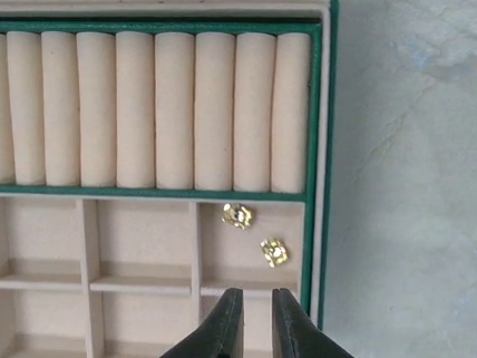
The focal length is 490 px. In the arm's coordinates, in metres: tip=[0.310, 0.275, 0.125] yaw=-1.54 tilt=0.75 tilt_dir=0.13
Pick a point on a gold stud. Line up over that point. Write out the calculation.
Gold stud: pixel (274, 249)
Where the gripper would land: (273, 259)
Offset right in the picture ~ 0.001 m
Offset up in the picture ~ 0.004 m
Picture right, in the arm's axes = (cos(yaw), sin(yaw)) = (cos(-1.54), sin(-1.54)) = (0.031, -1.000)
Picture up, in the arm's axes = (-sin(yaw), cos(yaw)) = (1.000, 0.031)
Move = offset right * picture right + offset up * picture up = 0.001 * (0.031, -1.000) + 0.004 * (1.000, 0.031) = (0.004, -0.001) m
New position = tip + move = (0.310, 0.275) + (0.004, -0.001) = (0.314, 0.274) m
Distance to move = sqrt(0.004**2 + (-0.001)**2) = 0.004 m
Lined up before moving (within 0.02 m)? 0.004 < 0.02, so yes
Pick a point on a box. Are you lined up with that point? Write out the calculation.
Box: pixel (50, 279)
Where the gripper would land: (273, 259)
Offset right in the picture ~ -0.100 m
Offset up in the picture ~ -0.010 m
Picture right, in the arm's axes = (cos(yaw), sin(yaw)) = (cos(-1.54), sin(-1.54)) = (0.031, -1.000)
Picture up, in the arm's axes = (-sin(yaw), cos(yaw)) = (1.000, 0.031)
Move = offset right * picture right + offset up * picture up = -0.100 * (0.031, -1.000) + (-0.010) * (1.000, 0.031) = (-0.013, 0.100) m
New position = tip + move = (0.310, 0.275) + (-0.013, 0.100) = (0.297, 0.375) m
Distance to move = sqrt((-0.013)**2 + 0.100**2) = 0.101 m
Lined up (within 0.02 m)? 0.101 >= 0.02, so no
